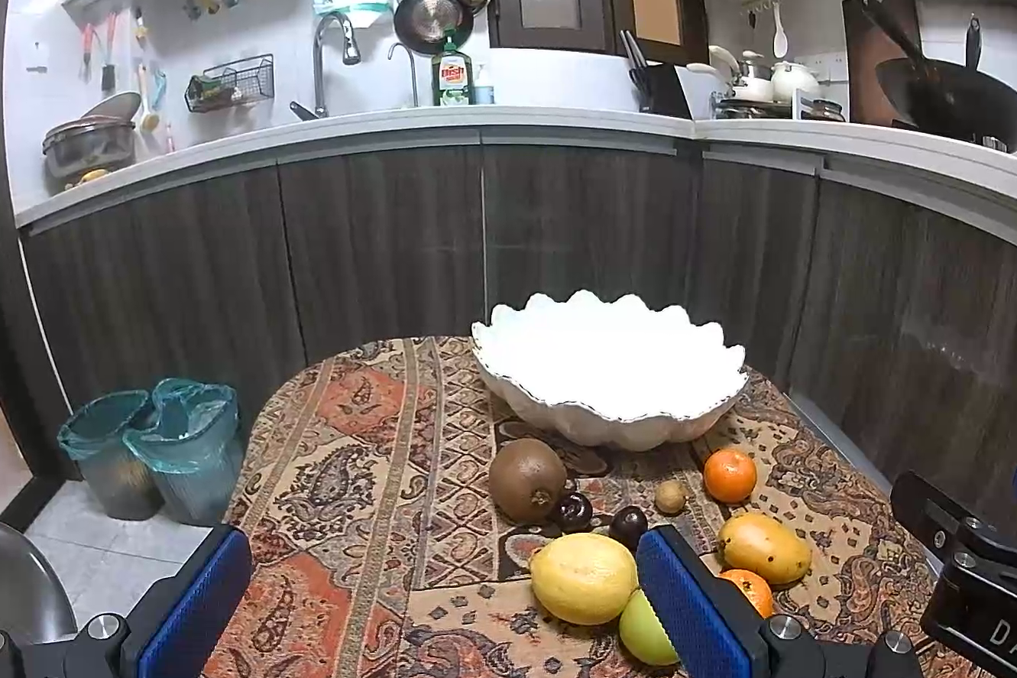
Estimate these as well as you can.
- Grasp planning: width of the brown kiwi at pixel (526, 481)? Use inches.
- 2.2 inches.
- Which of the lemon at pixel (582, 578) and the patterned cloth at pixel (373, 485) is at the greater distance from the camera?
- The patterned cloth.
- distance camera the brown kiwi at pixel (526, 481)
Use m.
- 0.316 meters.
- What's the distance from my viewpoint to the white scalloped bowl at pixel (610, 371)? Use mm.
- 514 millimeters.
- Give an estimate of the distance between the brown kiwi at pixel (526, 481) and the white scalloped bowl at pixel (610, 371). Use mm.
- 254 millimeters.
